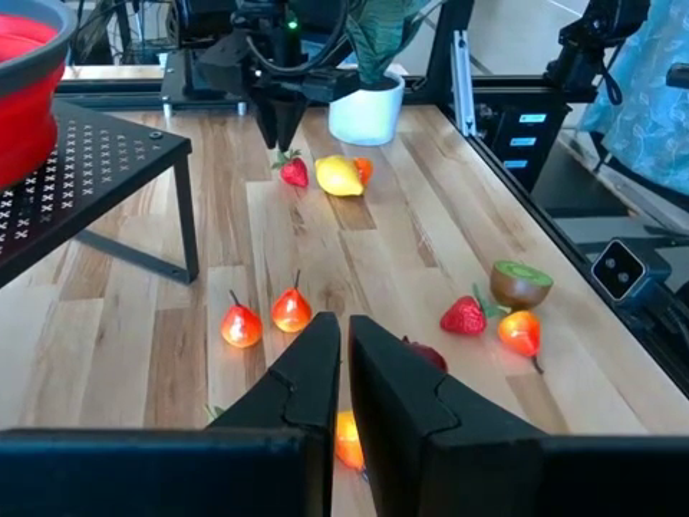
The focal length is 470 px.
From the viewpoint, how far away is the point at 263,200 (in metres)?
0.522

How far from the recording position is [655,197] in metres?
2.565

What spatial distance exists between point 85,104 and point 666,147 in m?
2.679

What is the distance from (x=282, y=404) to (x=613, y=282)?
454 mm

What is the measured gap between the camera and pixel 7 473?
0.032 m

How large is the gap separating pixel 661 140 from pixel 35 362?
113.31 inches

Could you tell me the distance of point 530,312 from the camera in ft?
1.417

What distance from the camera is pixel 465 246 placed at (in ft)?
1.630

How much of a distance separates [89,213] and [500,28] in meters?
4.176

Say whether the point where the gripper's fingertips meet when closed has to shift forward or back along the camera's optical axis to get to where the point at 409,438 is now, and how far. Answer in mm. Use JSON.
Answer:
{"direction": "back", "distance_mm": 45}

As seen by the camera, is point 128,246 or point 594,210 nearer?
point 128,246

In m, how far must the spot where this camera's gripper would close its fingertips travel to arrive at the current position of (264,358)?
0.265

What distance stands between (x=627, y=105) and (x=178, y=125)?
2711 millimetres

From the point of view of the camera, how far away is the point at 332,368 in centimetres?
7.8

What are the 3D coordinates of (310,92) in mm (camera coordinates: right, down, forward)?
(-34, -160, 449)

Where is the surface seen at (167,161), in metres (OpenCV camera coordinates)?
(-0.126, -0.069, 0.320)

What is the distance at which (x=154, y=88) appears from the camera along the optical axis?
27.65 inches

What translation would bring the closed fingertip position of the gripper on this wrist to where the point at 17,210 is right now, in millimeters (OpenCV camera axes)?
(-187, -48, 139)

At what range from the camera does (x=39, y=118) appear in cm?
25.2

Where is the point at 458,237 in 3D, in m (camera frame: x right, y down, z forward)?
(0.119, -0.022, 0.507)

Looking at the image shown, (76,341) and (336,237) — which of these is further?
(336,237)

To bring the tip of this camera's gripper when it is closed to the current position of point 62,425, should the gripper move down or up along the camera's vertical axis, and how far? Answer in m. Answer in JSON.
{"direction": "down", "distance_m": 0.094}

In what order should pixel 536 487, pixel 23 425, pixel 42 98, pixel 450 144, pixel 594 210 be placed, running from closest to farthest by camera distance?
pixel 536 487 → pixel 42 98 → pixel 23 425 → pixel 450 144 → pixel 594 210

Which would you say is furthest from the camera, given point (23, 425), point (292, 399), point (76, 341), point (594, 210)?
point (594, 210)

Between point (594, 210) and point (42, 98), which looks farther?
point (594, 210)

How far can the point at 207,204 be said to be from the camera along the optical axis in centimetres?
50.6

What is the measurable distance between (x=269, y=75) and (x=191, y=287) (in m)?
0.218
